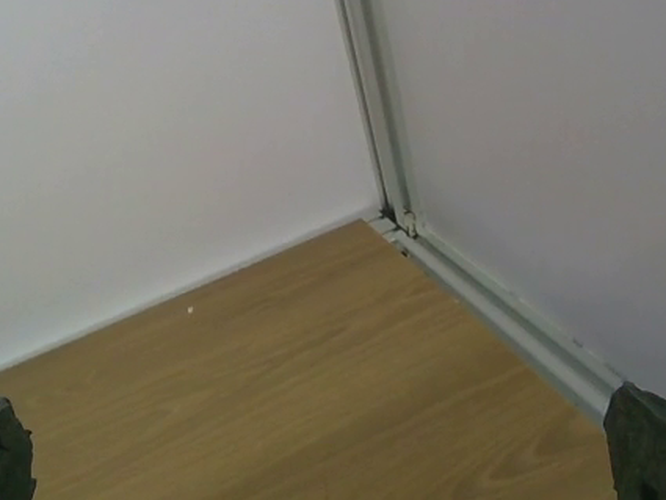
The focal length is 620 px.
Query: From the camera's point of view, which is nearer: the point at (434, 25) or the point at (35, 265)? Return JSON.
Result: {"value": "point at (434, 25)"}
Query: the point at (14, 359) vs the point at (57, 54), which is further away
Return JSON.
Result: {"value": "point at (14, 359)"}
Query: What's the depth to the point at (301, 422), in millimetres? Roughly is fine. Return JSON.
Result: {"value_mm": 388}
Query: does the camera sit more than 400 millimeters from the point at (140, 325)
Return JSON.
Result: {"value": true}
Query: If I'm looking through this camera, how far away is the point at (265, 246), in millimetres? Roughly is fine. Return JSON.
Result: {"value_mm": 595}
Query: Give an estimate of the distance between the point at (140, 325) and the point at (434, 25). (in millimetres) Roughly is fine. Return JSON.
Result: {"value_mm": 338}
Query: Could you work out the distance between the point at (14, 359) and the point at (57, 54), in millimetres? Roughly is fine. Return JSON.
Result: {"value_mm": 270}
